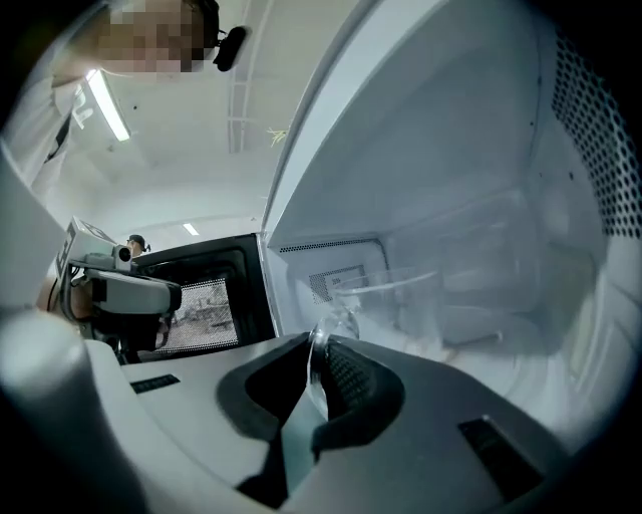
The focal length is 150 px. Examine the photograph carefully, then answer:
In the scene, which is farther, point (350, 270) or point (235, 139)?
point (235, 139)

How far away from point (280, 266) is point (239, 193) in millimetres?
2708

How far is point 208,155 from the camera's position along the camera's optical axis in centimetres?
205.4

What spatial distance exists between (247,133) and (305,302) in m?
3.059

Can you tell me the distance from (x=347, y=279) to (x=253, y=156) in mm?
3120

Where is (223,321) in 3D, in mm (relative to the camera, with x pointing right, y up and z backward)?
(-156, -105, -209)

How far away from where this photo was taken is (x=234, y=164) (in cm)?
225.8

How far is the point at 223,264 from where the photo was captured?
0.688 feet

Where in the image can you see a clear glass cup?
[396,302]

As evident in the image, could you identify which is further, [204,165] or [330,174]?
[204,165]

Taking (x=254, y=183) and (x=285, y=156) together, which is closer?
(x=285, y=156)

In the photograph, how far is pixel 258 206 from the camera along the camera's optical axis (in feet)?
8.063

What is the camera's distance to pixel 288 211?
12.0 cm

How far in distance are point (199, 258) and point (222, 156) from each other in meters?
3.117

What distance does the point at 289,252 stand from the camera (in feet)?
0.781

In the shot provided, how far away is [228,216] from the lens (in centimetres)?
225.4

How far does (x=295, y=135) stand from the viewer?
0.240 ft

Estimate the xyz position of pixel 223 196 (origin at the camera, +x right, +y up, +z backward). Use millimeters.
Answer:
(-1633, 1019, -2201)
